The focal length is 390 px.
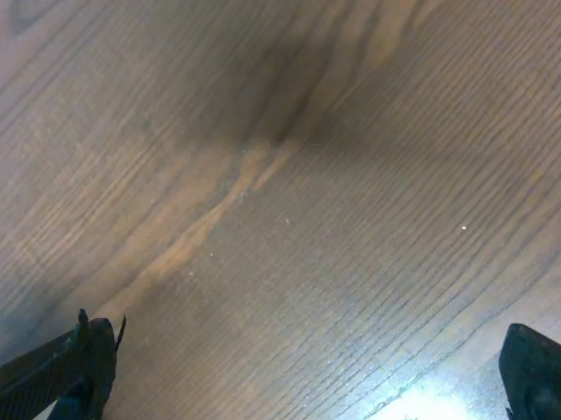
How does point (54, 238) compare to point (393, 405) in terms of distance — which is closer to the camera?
point (393, 405)

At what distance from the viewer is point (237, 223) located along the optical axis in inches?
11.03

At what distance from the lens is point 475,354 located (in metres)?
0.230

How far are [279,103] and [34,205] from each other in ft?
0.722

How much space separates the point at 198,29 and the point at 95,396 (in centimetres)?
27.6

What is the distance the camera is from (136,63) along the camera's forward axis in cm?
31.3

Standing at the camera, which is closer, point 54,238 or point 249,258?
point 249,258

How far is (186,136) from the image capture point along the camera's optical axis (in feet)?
0.971

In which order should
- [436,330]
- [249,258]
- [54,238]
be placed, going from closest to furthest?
[436,330], [249,258], [54,238]

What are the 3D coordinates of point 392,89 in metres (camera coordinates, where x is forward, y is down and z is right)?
(0.255, -0.080, 0.075)

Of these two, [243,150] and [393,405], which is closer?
[393,405]

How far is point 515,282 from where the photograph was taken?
22.5 cm

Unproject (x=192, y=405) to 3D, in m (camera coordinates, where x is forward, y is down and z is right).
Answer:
(0.281, 0.139, -0.062)

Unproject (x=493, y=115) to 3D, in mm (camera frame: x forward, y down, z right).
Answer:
(235, -59, 134)

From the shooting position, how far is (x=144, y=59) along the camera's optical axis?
1.020 ft

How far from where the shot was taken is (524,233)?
22.6 centimetres

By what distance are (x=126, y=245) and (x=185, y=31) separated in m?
0.169

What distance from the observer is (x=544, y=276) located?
22.1 cm

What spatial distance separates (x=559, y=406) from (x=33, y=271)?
0.361 metres

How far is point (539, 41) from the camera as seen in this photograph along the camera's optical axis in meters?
0.230

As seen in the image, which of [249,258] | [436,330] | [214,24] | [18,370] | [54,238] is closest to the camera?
[18,370]

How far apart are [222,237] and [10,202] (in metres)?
0.195

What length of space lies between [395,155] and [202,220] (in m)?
0.144
